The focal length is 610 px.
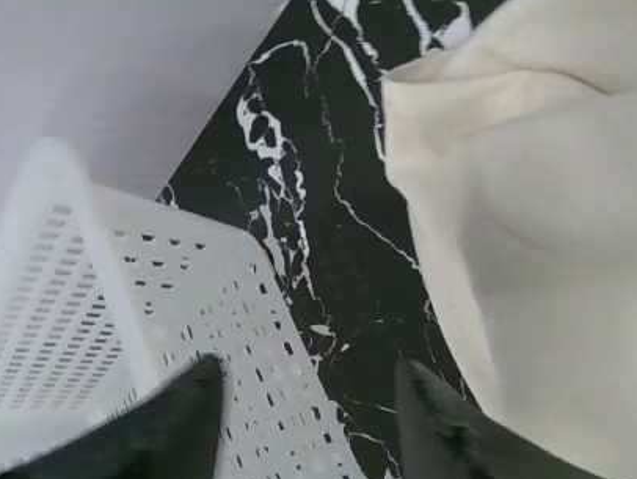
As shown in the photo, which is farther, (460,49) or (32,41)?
(32,41)

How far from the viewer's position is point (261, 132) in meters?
0.309

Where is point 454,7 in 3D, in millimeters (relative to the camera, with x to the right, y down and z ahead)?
(48, -82, 225)

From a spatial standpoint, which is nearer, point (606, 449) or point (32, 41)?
point (606, 449)

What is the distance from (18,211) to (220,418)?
0.182 meters

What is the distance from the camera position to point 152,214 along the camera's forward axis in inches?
10.09

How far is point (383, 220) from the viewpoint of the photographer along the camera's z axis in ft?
0.831

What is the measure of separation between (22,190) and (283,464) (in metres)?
0.157

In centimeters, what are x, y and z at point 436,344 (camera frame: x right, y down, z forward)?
(4.6, 4.1, 23.6)

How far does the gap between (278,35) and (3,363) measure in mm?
263

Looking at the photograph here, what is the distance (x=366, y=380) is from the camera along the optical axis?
0.869 ft

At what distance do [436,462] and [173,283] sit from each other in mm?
154

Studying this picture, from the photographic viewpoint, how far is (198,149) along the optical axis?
1.154 feet

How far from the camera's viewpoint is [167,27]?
276mm

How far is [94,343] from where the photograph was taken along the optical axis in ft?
1.259

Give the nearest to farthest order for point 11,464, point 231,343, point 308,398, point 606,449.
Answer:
1. point 606,449
2. point 231,343
3. point 308,398
4. point 11,464

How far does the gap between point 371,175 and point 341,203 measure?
0.82 inches

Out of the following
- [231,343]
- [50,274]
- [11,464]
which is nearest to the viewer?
[231,343]

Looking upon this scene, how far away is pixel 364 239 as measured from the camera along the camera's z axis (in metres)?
0.261

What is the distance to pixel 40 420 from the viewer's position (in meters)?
0.454

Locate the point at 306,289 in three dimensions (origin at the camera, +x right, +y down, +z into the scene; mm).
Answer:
(-6, 24, 290)

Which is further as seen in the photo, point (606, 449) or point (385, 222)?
point (385, 222)

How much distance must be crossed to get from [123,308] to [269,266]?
0.110 m
